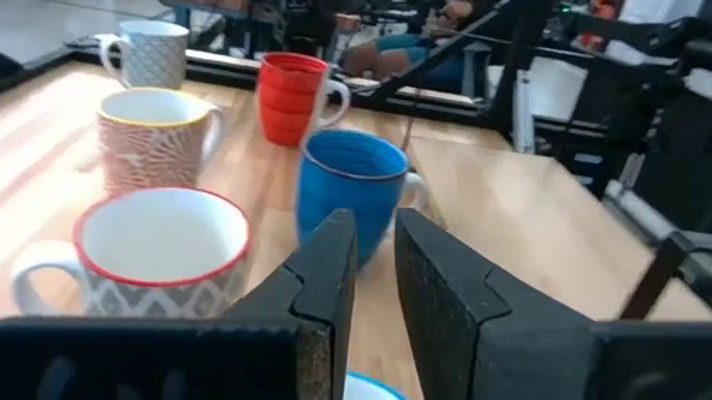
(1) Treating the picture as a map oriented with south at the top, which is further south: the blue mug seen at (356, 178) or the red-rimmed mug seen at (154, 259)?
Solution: The blue mug.
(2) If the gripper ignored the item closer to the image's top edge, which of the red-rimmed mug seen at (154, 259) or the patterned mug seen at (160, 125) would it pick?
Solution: The red-rimmed mug.
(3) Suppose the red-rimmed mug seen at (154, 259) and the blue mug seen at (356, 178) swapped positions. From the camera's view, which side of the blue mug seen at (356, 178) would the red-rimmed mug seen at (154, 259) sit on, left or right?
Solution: Right.
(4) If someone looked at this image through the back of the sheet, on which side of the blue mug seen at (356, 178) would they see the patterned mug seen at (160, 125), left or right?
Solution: Right.
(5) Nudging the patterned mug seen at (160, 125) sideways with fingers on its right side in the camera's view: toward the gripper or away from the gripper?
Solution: Away from the gripper.
